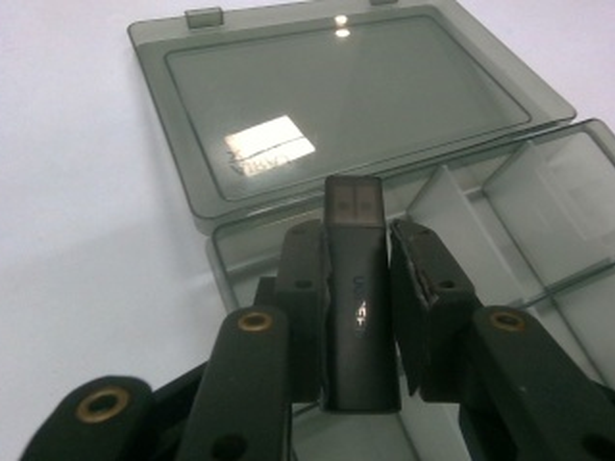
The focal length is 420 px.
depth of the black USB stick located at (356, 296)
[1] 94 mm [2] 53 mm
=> [1]
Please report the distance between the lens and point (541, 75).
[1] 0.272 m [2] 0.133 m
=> [1]
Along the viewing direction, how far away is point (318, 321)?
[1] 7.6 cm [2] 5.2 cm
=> [1]
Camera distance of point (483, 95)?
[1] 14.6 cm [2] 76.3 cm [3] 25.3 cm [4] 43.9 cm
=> [3]
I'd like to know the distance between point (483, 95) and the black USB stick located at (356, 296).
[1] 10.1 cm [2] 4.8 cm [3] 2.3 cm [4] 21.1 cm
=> [4]
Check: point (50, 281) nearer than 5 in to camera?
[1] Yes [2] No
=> [2]
